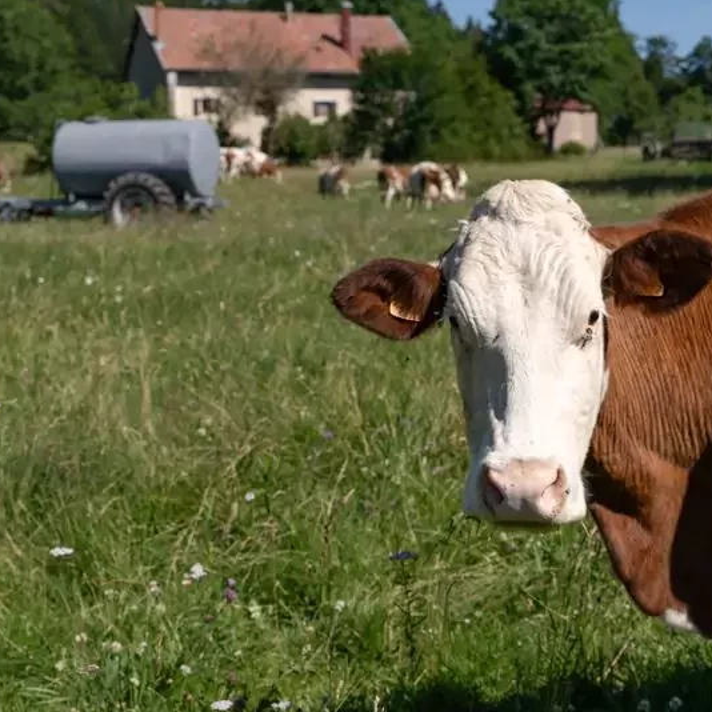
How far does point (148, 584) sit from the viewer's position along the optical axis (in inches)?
178

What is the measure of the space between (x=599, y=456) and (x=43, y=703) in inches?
73.9

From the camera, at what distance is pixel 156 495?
5159 mm

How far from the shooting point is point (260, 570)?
184 inches

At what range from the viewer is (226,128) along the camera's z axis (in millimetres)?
63352

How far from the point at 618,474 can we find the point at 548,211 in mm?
717

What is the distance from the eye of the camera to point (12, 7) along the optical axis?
72.0 m

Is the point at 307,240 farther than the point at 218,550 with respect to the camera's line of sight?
Yes

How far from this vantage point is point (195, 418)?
573 centimetres

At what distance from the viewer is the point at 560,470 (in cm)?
270

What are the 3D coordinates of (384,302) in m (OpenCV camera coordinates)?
(0.07, -0.13, 3.15)

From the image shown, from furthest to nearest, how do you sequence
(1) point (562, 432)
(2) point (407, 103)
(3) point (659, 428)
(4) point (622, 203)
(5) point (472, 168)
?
(2) point (407, 103)
(5) point (472, 168)
(4) point (622, 203)
(3) point (659, 428)
(1) point (562, 432)

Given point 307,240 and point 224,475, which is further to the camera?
point 307,240

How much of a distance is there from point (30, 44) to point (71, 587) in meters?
70.0

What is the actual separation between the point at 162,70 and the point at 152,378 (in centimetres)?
6843

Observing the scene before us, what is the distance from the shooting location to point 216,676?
4.09 m

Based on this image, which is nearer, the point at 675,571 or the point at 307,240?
the point at 675,571

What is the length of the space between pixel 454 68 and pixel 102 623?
58.4m

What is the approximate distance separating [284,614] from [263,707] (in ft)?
2.14

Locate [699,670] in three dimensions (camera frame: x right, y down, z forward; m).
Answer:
(1.08, 0.99, 4.12)

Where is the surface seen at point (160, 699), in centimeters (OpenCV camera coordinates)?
(-59, 103, 392)

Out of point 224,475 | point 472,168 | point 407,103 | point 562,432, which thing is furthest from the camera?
point 407,103

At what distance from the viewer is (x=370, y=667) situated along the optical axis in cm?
416
